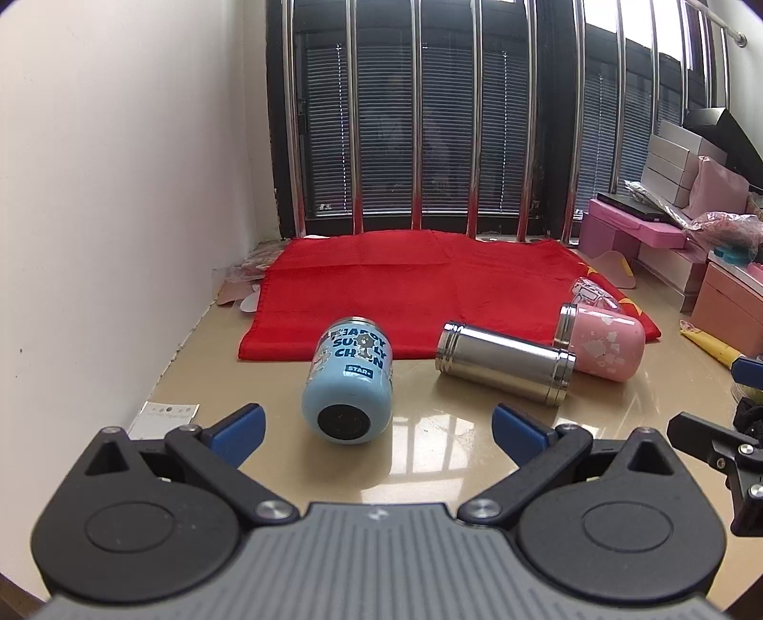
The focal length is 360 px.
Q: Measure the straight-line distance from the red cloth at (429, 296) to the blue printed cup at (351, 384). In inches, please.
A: 11.2 inches.
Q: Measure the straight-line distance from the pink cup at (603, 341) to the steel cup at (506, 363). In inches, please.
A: 5.0 inches.
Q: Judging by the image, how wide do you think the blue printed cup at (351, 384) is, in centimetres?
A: 7.7 centimetres.
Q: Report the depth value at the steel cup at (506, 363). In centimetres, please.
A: 35.9 centimetres.
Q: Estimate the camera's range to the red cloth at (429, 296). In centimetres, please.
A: 54.3 centimetres.
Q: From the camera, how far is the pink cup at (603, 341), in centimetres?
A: 35.3 centimetres.
